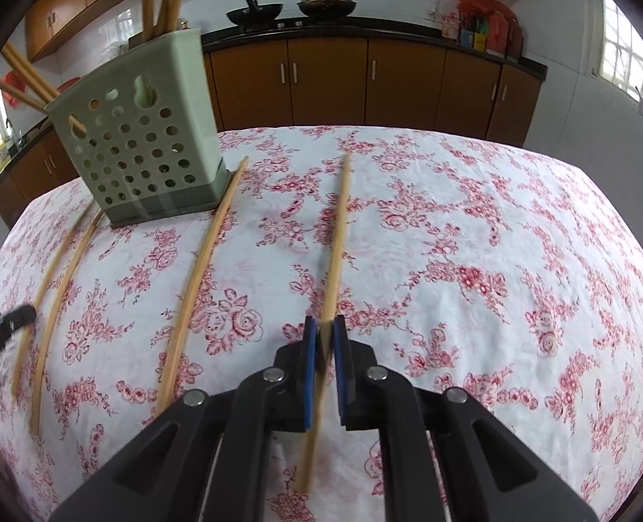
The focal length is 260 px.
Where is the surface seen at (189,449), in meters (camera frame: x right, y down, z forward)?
(-0.032, 0.045, 0.043)

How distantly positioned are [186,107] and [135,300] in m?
0.13

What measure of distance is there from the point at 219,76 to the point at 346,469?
1391 mm

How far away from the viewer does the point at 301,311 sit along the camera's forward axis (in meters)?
0.14

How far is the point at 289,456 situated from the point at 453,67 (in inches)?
59.98

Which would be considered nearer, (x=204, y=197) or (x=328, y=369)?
(x=328, y=369)

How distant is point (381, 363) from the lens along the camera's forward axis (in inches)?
4.51

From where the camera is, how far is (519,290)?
0.14m

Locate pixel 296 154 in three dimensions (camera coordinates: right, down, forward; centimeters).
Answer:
(-2.5, -10.7, 24.2)

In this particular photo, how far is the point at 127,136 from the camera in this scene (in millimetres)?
126

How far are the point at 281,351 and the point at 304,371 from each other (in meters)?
0.02

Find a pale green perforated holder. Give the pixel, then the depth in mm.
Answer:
(148,142), 136 mm

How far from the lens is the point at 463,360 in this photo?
112 mm

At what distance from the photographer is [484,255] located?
0.514 feet

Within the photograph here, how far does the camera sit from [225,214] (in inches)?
7.28

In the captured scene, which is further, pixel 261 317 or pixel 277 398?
pixel 261 317

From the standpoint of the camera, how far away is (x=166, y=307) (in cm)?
13.5

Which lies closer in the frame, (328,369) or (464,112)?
(328,369)
